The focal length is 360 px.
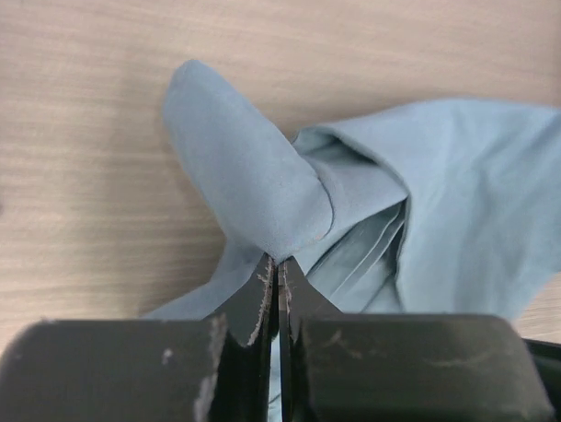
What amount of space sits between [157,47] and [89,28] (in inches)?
1.93

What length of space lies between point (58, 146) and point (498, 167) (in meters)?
0.410

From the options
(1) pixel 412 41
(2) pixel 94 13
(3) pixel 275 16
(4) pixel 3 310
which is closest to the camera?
(4) pixel 3 310

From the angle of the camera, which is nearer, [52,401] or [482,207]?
[52,401]

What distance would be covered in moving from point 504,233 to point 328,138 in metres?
0.238

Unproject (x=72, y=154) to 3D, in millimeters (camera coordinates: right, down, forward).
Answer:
(-154, -42, 268)

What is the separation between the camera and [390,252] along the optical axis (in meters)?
0.341

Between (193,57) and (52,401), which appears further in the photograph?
(193,57)

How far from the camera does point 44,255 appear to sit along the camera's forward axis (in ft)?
0.854

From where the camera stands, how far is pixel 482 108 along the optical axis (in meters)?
0.357

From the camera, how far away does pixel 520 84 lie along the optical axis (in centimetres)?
41.0

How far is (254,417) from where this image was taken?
6.6 cm

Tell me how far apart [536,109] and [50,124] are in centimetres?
46.0

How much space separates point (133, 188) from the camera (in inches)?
11.02

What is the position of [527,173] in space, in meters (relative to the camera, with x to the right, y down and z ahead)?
(0.269, -0.041, 0.386)

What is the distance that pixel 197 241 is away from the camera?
293 millimetres

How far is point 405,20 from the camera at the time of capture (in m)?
0.362

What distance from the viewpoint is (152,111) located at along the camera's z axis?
11.25 inches

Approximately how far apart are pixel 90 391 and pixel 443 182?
0.370 meters

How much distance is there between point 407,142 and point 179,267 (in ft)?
0.702

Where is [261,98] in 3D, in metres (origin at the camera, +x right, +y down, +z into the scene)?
(-0.016, -0.097, 0.314)

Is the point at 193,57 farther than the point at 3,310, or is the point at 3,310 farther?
the point at 193,57

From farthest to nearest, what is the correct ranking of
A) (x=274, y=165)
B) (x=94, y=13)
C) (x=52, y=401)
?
(x=94, y=13)
(x=274, y=165)
(x=52, y=401)
